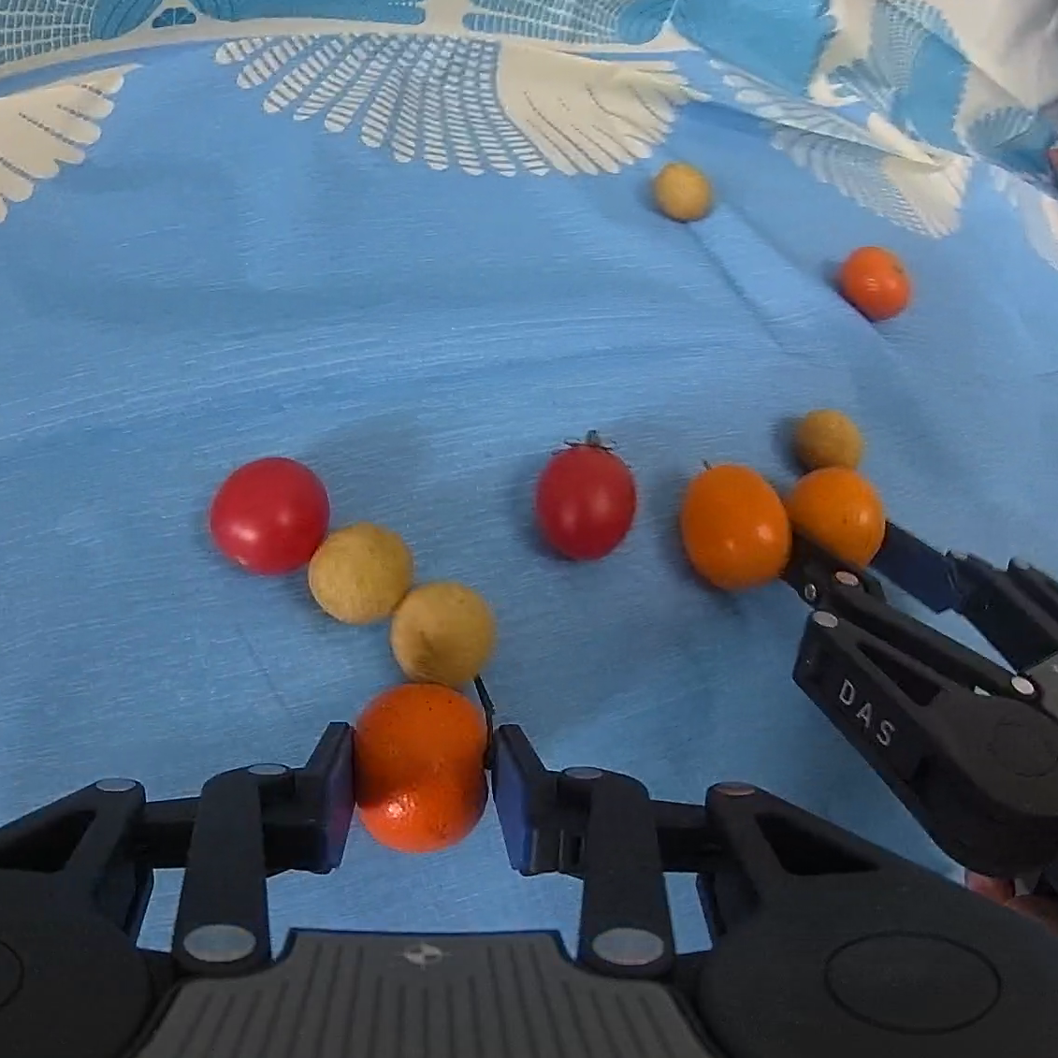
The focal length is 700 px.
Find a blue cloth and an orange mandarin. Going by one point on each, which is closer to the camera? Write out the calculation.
Blue cloth: at (28, 398), depth ~ 18.4 cm
Orange mandarin: at (421, 767), depth ~ 13.1 cm
Compare the depths: 13.1 < 18.4
Closer to the camera: orange mandarin
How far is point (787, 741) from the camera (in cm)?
18.5
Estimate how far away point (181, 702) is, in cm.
16.4
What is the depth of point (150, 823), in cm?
8.9
